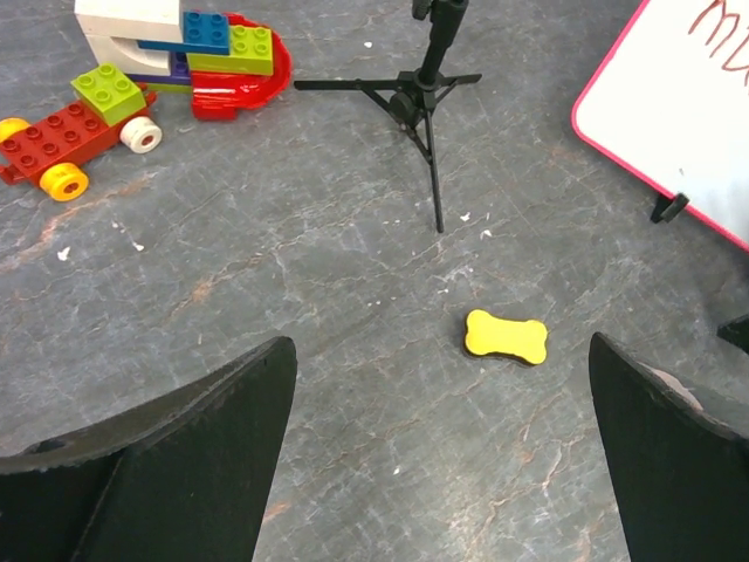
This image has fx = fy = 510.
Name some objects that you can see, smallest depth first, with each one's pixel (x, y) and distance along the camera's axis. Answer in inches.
yellow bone-shaped eraser: [486, 334]; 16.4 in
black tripod: [412, 97]; 16.5 in

